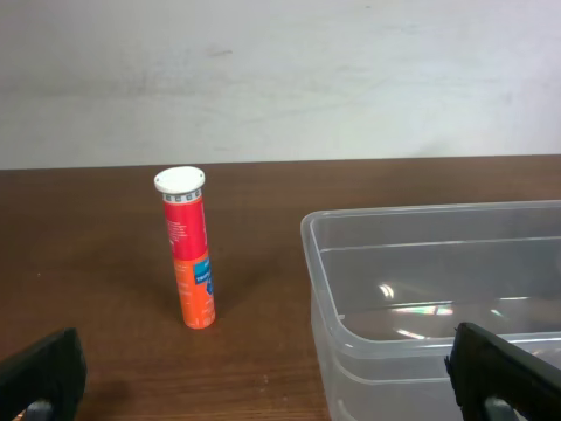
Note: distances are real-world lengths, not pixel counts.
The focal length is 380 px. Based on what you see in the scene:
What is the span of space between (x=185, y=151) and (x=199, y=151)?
23 mm

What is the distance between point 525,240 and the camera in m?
0.320

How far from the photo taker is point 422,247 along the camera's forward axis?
0.315 meters

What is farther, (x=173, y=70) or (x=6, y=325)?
(x=173, y=70)

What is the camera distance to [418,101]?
609 millimetres

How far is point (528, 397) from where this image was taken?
69 mm

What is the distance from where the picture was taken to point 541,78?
0.606 metres

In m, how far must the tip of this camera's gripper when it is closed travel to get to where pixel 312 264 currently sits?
0.149

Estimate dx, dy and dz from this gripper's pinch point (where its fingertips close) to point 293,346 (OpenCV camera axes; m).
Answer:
(0.014, 0.077, 0.214)

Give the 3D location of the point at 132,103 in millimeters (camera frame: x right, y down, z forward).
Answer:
(-226, -163, 573)

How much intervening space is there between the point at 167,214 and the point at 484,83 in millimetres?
560

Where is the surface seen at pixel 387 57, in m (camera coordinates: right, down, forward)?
(0.160, -0.229, 0.571)

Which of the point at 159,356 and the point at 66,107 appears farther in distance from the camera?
the point at 66,107

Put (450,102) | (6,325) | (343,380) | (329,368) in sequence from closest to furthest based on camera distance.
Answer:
(343,380) < (329,368) < (6,325) < (450,102)

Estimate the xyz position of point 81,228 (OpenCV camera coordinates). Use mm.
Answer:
(-243, 22, 454)

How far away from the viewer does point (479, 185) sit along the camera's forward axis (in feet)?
1.857

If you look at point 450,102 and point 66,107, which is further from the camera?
point 450,102

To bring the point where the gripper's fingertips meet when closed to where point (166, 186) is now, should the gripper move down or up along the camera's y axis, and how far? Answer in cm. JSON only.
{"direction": "up", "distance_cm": 5.0}

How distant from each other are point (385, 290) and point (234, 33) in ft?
1.350

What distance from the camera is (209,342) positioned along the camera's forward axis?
12.25 inches

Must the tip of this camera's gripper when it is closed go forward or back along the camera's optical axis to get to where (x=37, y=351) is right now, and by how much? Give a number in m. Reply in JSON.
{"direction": "back", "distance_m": 0.018}

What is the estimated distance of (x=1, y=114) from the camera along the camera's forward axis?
0.564 m

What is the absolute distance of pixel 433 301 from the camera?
1.139ft

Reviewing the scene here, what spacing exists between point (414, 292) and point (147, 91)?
466 millimetres

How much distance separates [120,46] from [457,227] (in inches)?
19.66

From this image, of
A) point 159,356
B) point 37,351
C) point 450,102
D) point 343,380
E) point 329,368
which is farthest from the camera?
point 450,102

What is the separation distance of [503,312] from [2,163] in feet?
2.365
